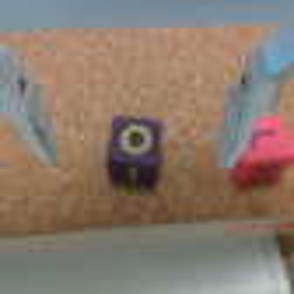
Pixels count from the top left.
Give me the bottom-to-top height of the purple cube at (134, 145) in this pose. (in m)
It stands 0.035 m high.
